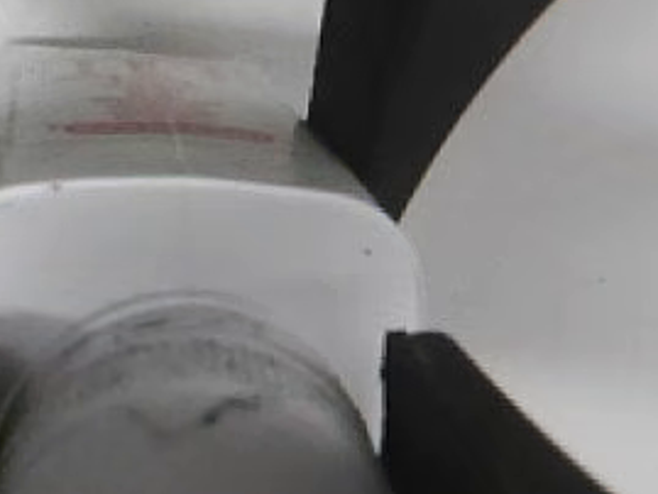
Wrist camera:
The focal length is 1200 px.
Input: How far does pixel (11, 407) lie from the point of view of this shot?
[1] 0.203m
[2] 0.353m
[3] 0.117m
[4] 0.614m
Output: 3
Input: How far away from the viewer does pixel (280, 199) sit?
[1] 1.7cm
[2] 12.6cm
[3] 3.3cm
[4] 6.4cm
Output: 2
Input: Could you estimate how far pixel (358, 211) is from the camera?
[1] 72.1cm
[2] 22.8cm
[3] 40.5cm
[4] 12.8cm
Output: 4
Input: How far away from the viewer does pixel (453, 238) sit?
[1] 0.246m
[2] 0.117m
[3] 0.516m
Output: 1
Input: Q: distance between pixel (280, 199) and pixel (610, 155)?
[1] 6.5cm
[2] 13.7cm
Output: 2
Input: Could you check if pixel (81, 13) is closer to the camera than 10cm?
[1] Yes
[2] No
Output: 2
